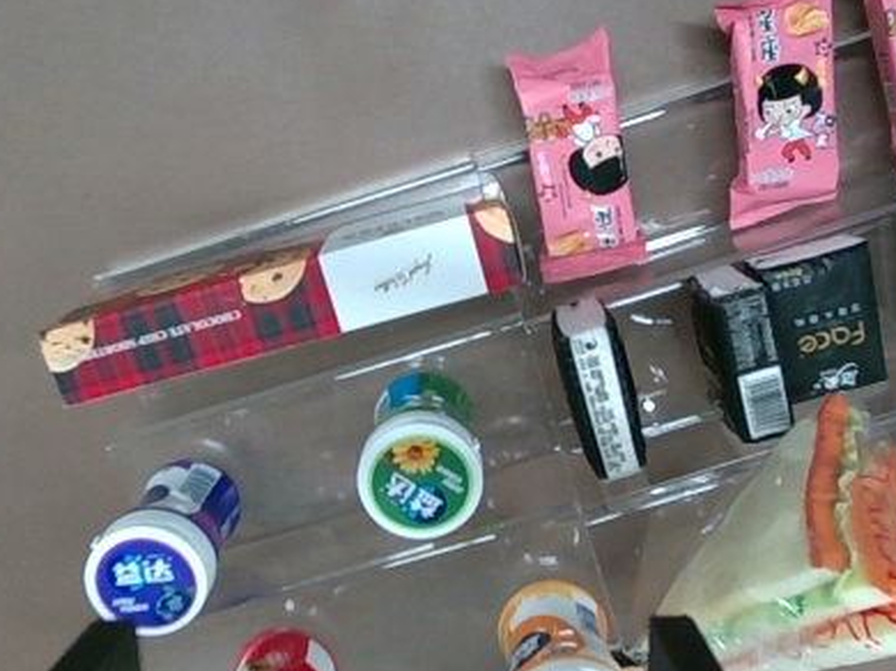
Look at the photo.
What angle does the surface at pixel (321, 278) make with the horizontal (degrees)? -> 1°.
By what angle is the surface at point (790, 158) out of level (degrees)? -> 2°.
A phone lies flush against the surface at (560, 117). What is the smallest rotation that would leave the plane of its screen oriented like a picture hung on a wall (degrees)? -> 90°.
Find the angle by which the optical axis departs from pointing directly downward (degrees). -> 14°.
